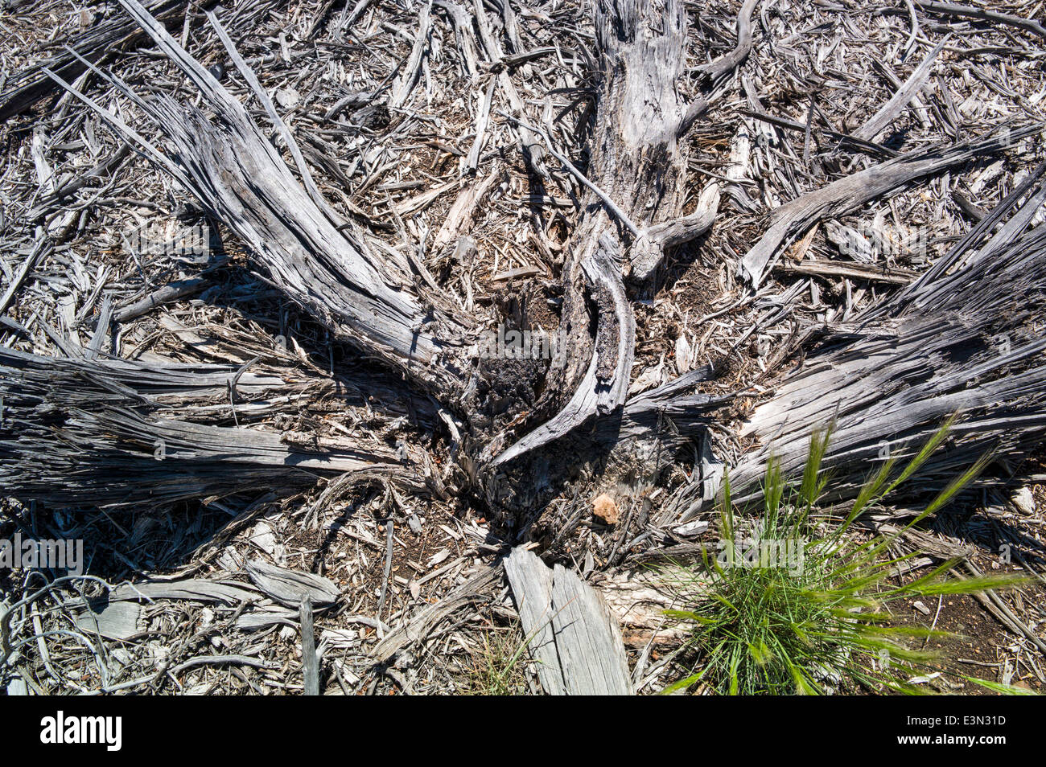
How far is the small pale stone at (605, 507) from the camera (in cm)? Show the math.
Edges: (607, 493), (607, 523)
True span ≈ 11.3 cm
Span in pixels = 523 − 493 = 30 px
Focal length ≈ 560 px
Distance = focal length × true span ÷ span in pixels = 560 × 11.3 ÷ 30 = 210.9 cm
